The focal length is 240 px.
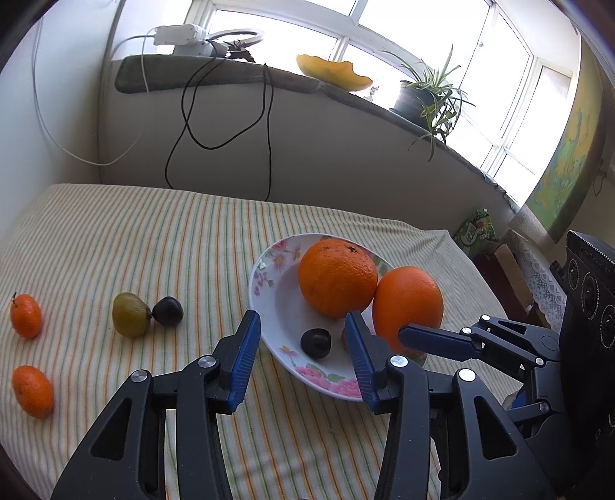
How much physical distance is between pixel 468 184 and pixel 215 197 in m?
0.792

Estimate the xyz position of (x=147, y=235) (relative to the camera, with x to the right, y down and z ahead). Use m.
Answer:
(-0.167, -0.021, 0.215)

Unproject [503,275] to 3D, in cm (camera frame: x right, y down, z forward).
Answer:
(74.0, 7.4, 63.7)

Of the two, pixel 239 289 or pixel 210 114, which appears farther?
pixel 210 114

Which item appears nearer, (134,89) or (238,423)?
(238,423)

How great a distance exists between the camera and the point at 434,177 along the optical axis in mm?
601

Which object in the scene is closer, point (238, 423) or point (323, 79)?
point (238, 423)

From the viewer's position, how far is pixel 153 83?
0.957 feet

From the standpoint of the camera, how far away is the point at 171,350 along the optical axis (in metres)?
0.149

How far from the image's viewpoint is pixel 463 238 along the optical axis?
0.784m

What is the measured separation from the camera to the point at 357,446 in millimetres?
131

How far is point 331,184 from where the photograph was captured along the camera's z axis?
22.03 inches

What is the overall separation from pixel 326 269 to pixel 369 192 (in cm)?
47.6

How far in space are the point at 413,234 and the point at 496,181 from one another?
0.660 meters

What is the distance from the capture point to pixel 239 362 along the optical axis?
0.080 meters

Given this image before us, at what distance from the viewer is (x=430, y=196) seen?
0.650 metres

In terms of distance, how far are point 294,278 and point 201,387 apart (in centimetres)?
16.4
